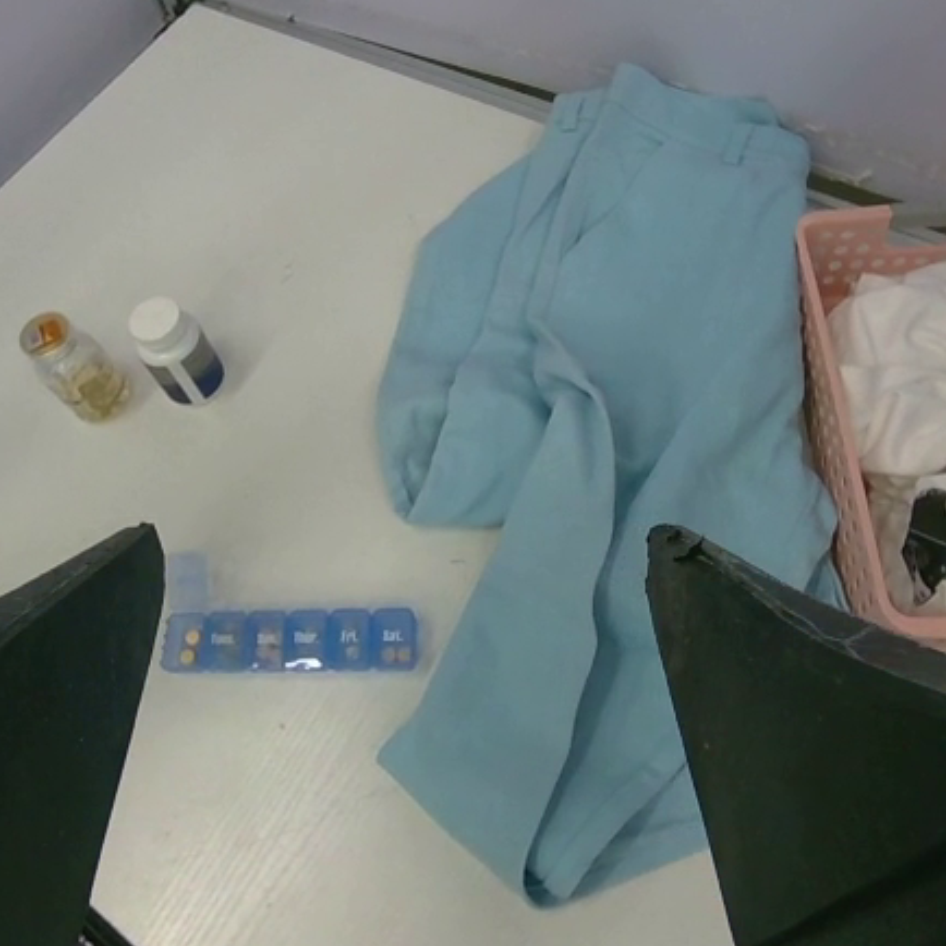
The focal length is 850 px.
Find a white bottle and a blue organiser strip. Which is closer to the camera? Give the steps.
White bottle: pixel (179, 356), depth ≈ 62.0 cm
Blue organiser strip: pixel (223, 639), depth ≈ 56.2 cm
Comparison: 56.2 < 62.0
Answer: blue organiser strip
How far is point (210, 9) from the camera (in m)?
0.915
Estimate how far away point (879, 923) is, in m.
0.079
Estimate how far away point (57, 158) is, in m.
0.837
